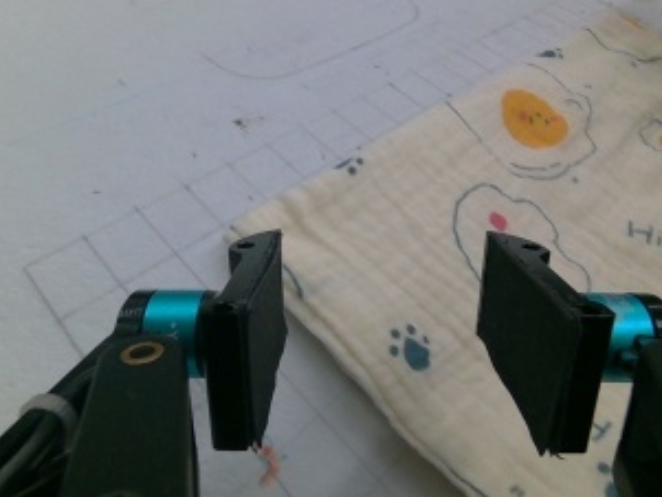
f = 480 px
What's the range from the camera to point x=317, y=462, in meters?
~0.128 m
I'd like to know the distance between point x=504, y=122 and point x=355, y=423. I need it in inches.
~5.9 in
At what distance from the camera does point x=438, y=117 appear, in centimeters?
~20.5 cm
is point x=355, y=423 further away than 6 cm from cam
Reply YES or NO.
YES
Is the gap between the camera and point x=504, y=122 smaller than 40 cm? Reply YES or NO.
YES
